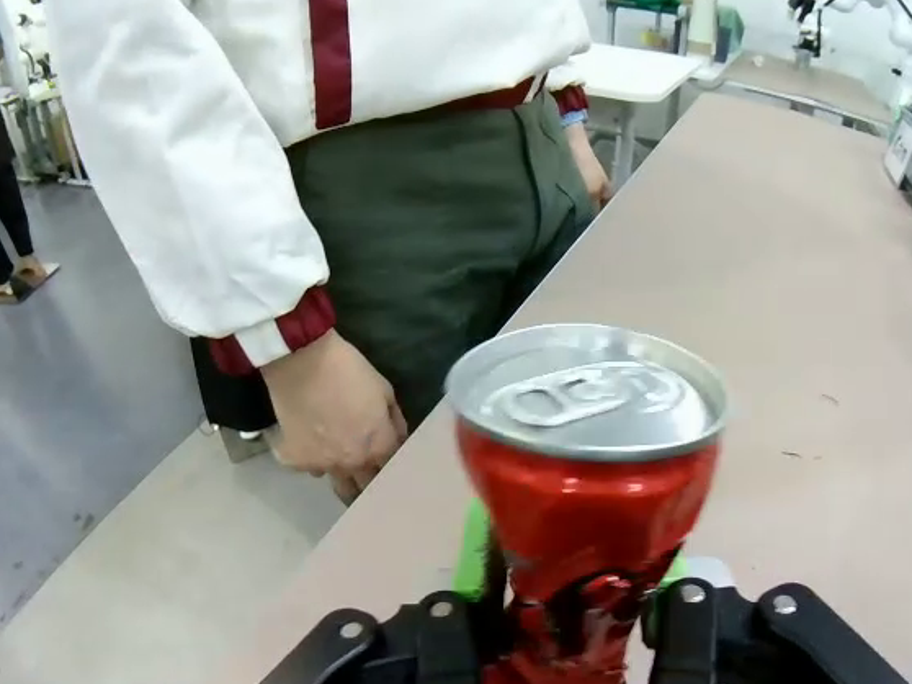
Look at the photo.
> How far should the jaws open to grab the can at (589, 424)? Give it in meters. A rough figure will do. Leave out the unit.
0.04
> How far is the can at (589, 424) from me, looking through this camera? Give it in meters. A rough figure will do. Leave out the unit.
0.10
